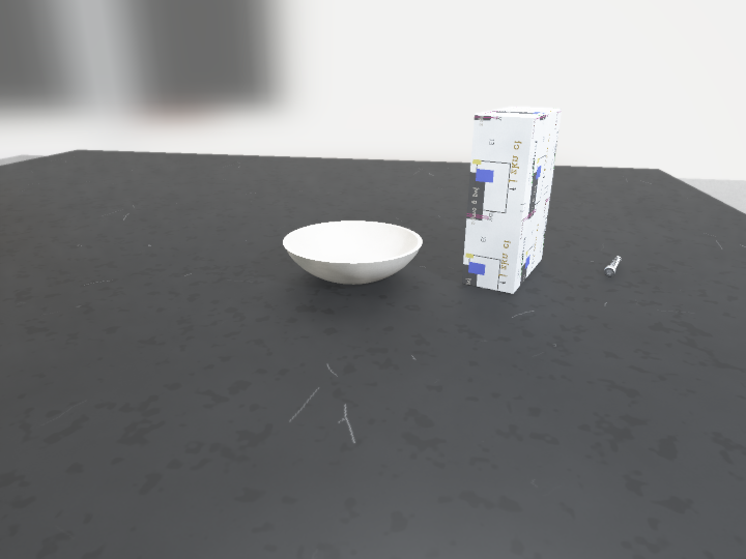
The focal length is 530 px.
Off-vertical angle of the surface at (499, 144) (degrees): 0 deg
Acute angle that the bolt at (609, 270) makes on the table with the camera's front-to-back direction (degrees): 33 deg
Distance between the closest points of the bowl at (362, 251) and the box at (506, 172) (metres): 0.03m
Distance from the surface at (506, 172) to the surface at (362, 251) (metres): 0.13m
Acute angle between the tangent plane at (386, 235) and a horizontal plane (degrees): 57 deg
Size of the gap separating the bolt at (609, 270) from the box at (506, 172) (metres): 0.05m
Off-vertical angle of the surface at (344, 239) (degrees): 41 deg
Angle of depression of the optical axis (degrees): 22 deg
